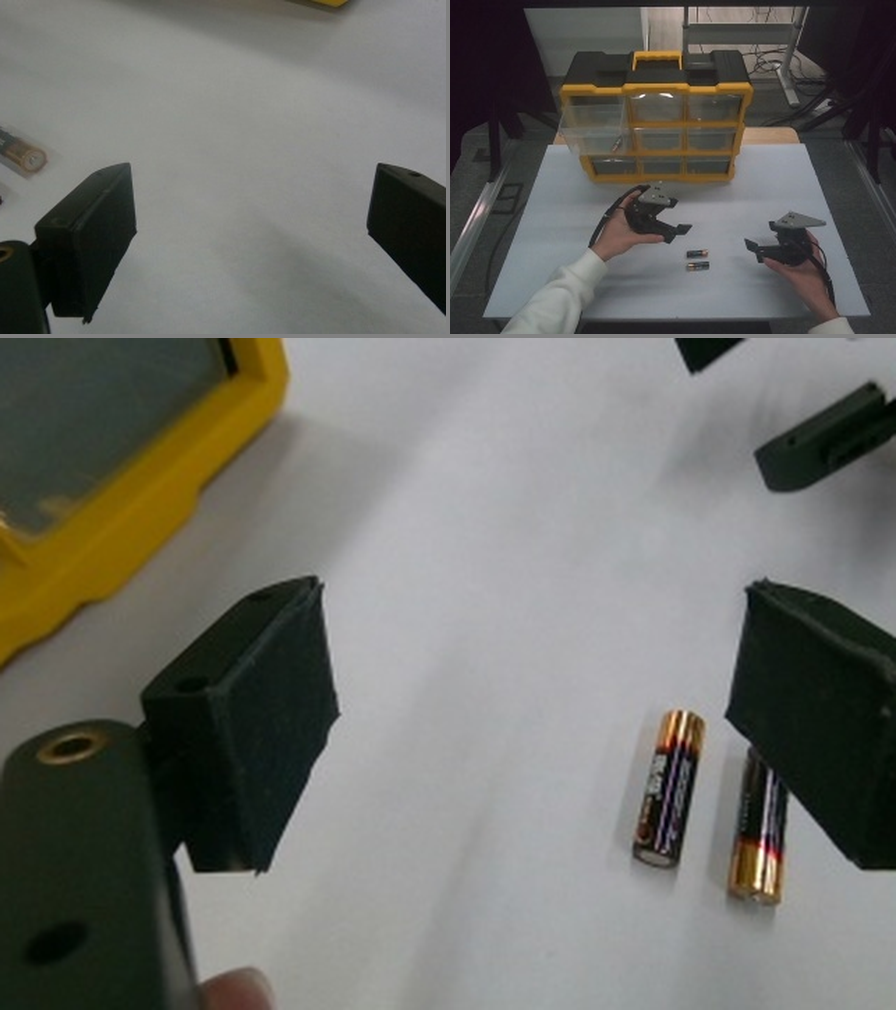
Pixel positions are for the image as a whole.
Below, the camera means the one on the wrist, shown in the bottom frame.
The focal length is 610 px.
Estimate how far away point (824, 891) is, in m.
0.184
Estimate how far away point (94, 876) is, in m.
0.055
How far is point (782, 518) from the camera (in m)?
0.268
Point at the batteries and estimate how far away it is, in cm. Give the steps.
Location: (667, 787)
Endpoints: (653, 865), (684, 712)
Size in pixels = √((684 − 653)² + (865 − 712)²) = 156 px
Real size ≈ 5.1 cm
Distance from the camera = focal length × real size ÷ size in pixels = 610 × 5.1 ÷ 156 = 19.9 cm
